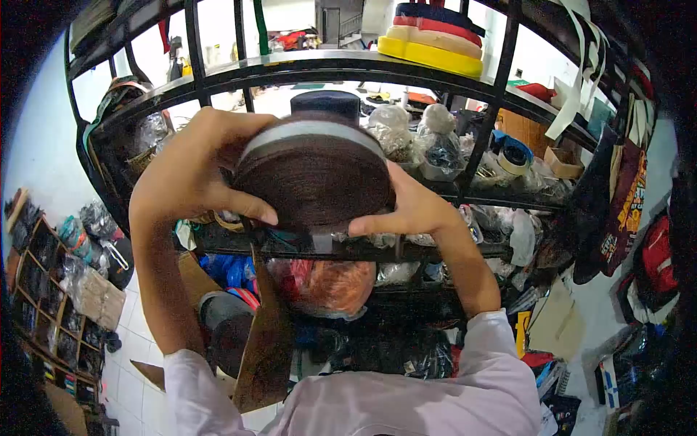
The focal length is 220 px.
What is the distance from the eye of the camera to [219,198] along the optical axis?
149 millimetres

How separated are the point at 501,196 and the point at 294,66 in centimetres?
65.7

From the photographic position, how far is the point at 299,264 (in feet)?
2.374

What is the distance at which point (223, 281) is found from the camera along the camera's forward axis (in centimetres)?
70.3

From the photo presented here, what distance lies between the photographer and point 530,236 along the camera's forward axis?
58.9 centimetres

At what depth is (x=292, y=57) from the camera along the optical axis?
1.419 ft

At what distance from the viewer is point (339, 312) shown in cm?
78.9

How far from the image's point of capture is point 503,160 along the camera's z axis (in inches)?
19.49

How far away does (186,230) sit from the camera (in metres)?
0.677

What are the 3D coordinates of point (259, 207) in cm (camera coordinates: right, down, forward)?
(-6.9, -1.7, 17.1)

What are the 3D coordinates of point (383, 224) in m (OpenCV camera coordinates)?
(0.038, -0.004, 0.221)

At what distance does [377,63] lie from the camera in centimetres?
40.4

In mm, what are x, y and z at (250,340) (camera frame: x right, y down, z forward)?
(-367, 433, 729)
